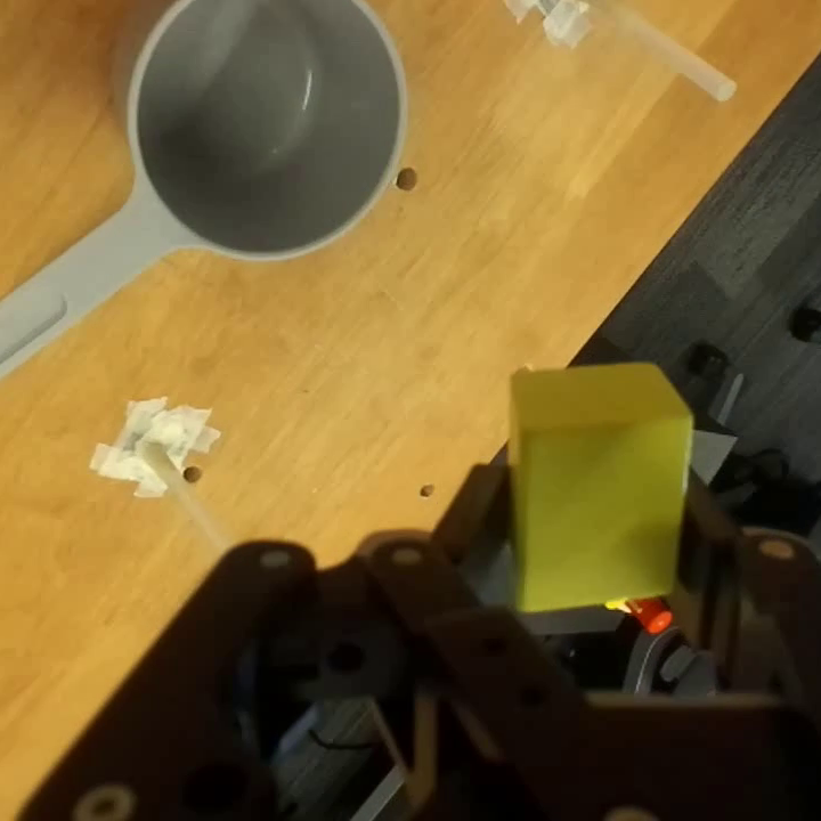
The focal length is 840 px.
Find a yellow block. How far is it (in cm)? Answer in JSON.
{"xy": [600, 417], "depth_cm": 13.4}
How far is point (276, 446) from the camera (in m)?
0.388
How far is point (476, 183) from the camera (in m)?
0.361
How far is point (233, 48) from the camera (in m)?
0.284
